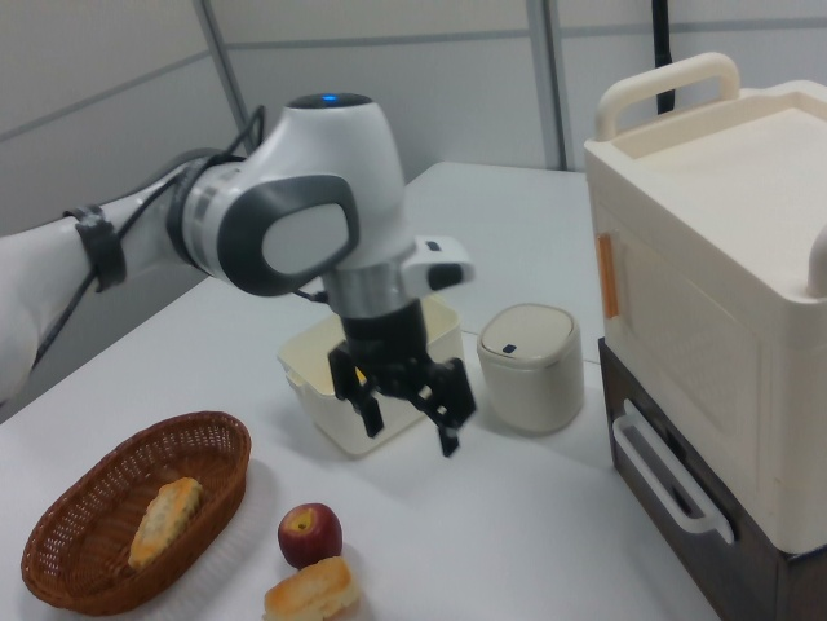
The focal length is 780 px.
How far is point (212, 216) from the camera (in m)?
0.566
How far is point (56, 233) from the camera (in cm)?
58.1
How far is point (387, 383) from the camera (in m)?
0.737
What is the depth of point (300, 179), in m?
0.575
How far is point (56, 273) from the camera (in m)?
0.577
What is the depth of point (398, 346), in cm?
68.4
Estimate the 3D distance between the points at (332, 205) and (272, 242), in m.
0.054
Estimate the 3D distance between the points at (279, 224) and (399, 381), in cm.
21.7
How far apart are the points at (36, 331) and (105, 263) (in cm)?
10.9
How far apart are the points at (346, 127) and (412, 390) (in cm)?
25.1
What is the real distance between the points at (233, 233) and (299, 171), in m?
0.068
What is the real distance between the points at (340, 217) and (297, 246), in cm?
4.0
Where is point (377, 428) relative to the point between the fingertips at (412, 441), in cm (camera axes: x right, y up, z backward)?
-3.6, 1.0, -2.2
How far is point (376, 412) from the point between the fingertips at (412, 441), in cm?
4.9
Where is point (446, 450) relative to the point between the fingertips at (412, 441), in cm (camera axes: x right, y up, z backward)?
3.2, -0.2, 3.9
